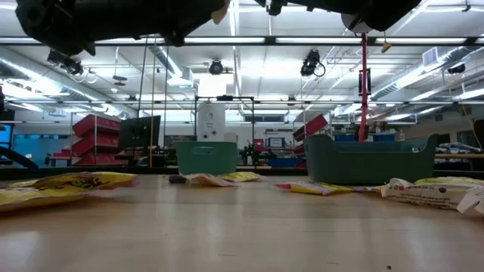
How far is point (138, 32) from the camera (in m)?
0.364
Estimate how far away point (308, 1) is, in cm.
35.9
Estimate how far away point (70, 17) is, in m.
0.364
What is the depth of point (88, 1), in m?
0.339
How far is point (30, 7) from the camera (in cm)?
33.4
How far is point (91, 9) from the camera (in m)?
0.335
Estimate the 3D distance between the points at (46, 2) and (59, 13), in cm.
1.7
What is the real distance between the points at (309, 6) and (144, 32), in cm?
25.2
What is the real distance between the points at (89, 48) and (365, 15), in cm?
39.7
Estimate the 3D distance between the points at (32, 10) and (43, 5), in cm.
1.7
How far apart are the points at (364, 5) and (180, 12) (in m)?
0.255
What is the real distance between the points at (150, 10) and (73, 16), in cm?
12.7
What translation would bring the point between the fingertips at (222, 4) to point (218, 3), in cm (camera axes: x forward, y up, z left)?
-1.4, -0.5, 0.6
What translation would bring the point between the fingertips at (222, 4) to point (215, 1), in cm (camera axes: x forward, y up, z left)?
-1.5, -0.2, 0.9
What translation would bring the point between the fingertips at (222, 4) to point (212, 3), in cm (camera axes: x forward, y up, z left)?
-1.7, -0.7, 1.3
